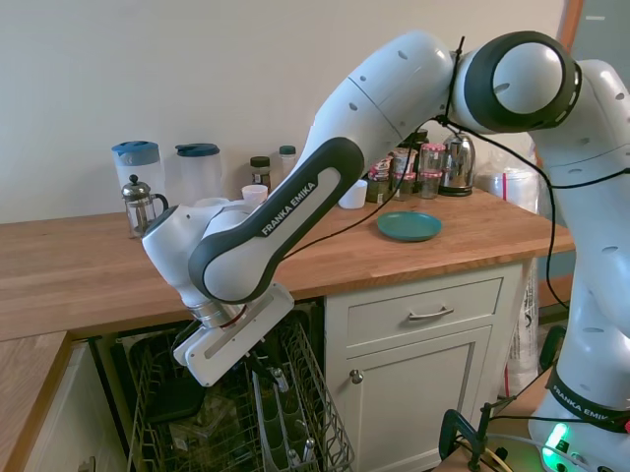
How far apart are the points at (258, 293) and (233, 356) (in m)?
0.197
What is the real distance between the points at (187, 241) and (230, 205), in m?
0.079
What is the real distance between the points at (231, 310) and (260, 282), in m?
0.141
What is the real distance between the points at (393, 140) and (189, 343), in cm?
41.5
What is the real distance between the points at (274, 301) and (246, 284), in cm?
20.1
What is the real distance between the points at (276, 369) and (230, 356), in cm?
9.8
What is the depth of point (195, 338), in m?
0.593
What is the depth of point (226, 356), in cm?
61.6
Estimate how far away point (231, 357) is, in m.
0.621
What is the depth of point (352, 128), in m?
0.456
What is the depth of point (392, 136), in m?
0.476
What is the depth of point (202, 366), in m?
0.595
